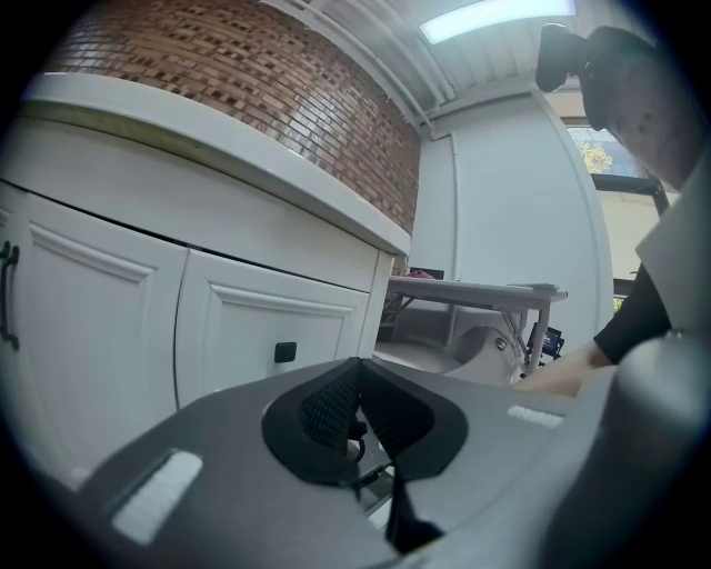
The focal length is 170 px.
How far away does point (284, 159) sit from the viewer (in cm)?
16.4

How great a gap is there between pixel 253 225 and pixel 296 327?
152mm

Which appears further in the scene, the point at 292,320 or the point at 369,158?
the point at 369,158

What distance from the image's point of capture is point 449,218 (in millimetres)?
1416

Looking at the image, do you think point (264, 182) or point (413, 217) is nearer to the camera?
point (264, 182)

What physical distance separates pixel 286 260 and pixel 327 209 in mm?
91

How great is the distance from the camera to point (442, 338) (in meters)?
1.10

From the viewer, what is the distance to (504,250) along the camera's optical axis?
1.05 meters

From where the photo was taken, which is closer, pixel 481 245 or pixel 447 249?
pixel 481 245

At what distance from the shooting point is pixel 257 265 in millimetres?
192

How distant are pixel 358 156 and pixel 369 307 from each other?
1249 millimetres

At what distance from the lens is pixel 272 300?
205 millimetres

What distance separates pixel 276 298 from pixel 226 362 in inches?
4.23

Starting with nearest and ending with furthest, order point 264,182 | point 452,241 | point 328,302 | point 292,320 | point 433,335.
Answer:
point 264,182
point 292,320
point 328,302
point 433,335
point 452,241

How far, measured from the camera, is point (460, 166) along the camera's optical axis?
1.44 metres

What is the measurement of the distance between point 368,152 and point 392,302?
119.7 cm

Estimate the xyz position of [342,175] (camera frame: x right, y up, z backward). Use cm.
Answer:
(-9.5, 71.4, -100.0)

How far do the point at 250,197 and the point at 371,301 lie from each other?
27.1 cm

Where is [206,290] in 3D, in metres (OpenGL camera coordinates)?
(-0.169, -0.009, -0.151)

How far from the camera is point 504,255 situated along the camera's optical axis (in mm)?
1047

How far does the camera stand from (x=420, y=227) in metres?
1.59

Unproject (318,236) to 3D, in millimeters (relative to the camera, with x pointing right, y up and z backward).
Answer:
(-59, 71, -248)

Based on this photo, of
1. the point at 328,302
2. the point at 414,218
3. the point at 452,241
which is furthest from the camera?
the point at 414,218
